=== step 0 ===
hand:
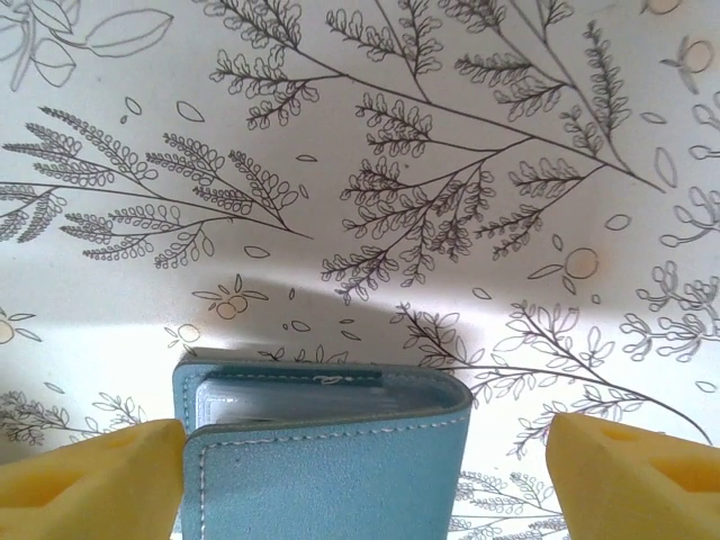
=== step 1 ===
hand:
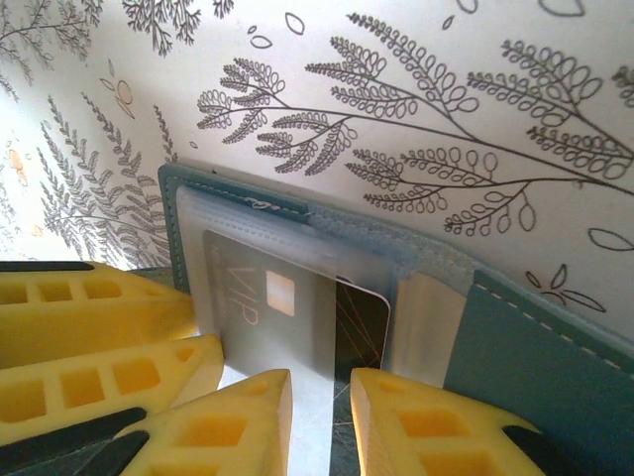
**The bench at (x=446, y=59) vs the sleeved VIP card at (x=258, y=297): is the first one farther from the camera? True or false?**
false

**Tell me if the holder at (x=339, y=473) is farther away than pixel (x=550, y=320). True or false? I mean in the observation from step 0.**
false

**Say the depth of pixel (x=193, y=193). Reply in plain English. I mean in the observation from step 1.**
About 11.1 cm.

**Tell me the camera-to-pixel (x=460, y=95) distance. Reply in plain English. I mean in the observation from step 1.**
Somewhere near 6.6 cm.

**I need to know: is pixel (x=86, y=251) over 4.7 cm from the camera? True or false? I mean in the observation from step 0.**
true

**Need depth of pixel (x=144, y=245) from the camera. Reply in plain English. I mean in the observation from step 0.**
Pixel (x=144, y=245) sits about 11.3 cm away.

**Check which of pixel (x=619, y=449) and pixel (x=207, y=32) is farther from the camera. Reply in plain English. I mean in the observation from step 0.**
Farther: pixel (x=207, y=32)

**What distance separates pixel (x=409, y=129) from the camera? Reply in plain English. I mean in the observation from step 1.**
That's 7.4 cm.

